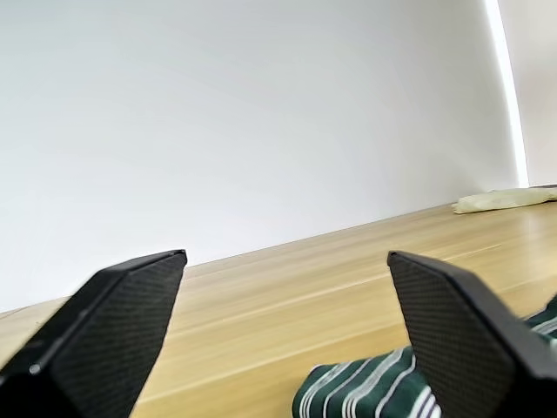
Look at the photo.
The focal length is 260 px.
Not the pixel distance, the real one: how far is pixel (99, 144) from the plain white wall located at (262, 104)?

13.9 in

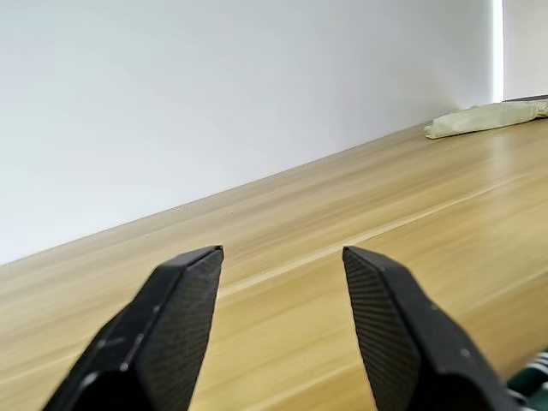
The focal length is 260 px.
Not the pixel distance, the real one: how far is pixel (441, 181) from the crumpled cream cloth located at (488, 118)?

12.4 in

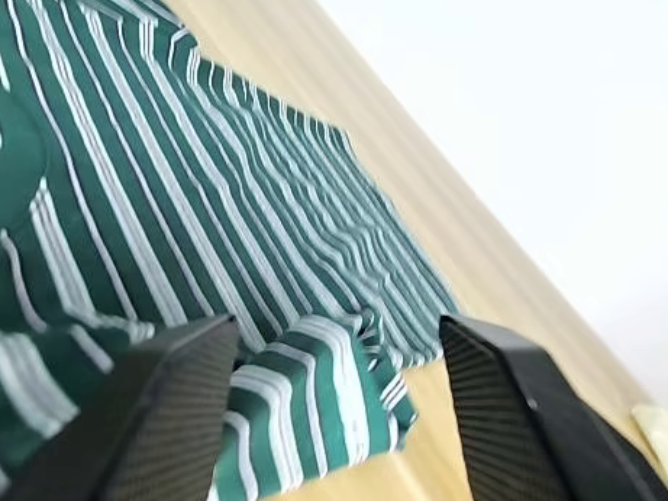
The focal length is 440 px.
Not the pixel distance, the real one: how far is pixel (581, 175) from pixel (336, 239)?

19.7 in

